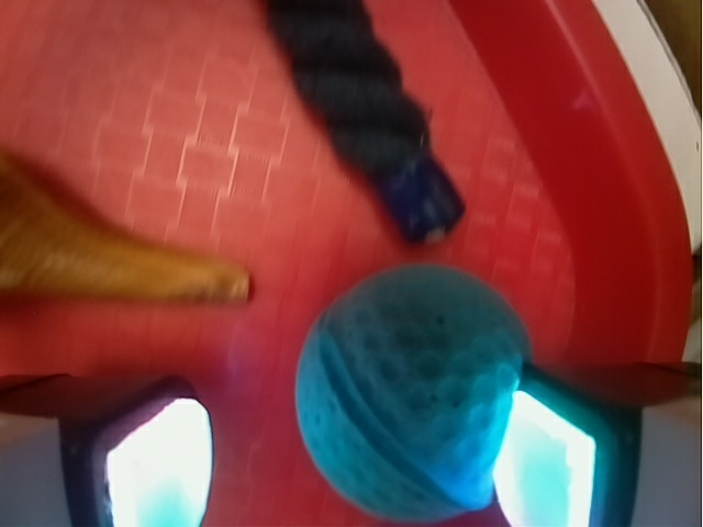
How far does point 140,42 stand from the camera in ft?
0.22

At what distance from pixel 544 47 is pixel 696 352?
86mm

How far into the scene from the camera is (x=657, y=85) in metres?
0.09

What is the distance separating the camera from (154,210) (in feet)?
0.23

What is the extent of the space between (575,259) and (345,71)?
65 mm

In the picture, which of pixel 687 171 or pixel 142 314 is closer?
pixel 142 314

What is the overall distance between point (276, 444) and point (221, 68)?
0.08 metres

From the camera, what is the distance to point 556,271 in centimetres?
8.0

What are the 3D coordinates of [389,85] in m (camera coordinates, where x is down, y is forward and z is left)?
(-0.031, 0.061, -0.009)

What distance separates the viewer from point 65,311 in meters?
0.07

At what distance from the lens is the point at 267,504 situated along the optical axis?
0.08m

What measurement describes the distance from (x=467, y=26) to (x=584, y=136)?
0.03 metres

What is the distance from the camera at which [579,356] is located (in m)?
0.08

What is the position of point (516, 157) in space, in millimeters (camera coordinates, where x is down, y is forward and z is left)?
(-24, 77, -40)

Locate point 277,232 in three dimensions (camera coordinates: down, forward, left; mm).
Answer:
(-7, 72, 11)

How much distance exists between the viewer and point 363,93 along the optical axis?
6.0 centimetres

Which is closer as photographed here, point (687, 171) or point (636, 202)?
point (636, 202)

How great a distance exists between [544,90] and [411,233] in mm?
40

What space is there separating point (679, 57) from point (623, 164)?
7.0 centimetres

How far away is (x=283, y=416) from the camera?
7.5 cm
